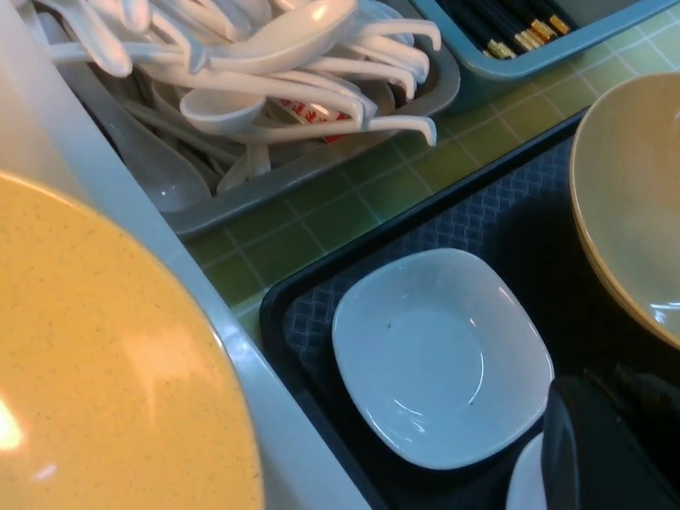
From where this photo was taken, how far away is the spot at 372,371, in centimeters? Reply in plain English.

The z-distance from the camera to the spot at 372,371 is 38.7cm.

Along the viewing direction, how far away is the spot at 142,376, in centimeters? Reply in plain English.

From the lens, the spot at 142,376 is about 20.2cm away.

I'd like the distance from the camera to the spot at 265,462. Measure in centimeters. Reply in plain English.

The z-distance from the camera to the spot at 265,462 is 23.4cm.

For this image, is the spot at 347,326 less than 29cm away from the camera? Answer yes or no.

No.

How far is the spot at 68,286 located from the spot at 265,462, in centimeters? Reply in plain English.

From the spot at 68,286 to the spot at 265,462 it is 9.3cm.

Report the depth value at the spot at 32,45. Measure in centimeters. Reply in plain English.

Looking through the camera, the spot at 32,45 is about 30.6cm away.

